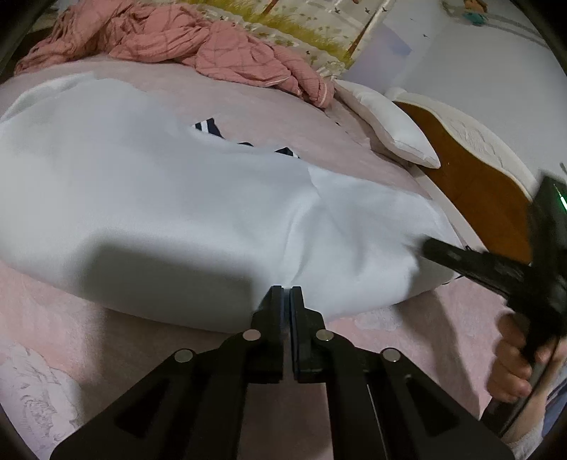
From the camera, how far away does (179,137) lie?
6.17 inches

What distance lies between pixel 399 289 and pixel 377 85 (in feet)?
5.18

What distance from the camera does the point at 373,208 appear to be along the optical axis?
0.780ft

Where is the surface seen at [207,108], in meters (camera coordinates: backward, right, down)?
(-0.339, -0.141, -0.240)

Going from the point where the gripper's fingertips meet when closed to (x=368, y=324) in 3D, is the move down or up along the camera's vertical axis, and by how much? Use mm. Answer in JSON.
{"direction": "down", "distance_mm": 37}

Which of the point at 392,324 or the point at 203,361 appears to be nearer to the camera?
the point at 203,361

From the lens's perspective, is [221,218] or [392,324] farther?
[392,324]

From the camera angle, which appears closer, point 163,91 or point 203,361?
point 203,361

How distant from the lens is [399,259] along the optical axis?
17.6 cm

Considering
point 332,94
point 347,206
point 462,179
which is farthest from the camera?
point 332,94

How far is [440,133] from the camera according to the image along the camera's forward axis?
0.87 meters

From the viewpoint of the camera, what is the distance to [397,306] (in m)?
0.19

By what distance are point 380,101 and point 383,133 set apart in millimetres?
236

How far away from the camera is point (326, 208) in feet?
0.64

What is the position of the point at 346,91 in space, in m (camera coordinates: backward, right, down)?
(-0.935, 0.337, -0.764)

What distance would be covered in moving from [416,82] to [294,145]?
144.0 centimetres

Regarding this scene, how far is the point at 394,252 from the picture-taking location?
0.18 meters

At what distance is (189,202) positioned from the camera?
0.366 feet

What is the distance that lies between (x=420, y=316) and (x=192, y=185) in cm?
25.2

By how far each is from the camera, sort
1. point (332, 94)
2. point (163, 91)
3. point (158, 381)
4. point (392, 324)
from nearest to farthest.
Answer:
point (158, 381)
point (392, 324)
point (163, 91)
point (332, 94)

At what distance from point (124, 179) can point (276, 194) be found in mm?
111

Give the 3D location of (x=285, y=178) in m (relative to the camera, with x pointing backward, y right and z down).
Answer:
(-0.194, 0.002, -0.053)

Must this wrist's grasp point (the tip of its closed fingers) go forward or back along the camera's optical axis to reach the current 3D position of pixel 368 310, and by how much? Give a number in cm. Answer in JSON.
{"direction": "forward", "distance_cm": 3.3}

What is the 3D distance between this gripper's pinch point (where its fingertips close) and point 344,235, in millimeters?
78

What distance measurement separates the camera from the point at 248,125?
36.1 centimetres

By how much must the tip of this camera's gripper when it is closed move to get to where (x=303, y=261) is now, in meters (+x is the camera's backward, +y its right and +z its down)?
(-0.012, 0.014, -0.018)

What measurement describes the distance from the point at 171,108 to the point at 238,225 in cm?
30.4
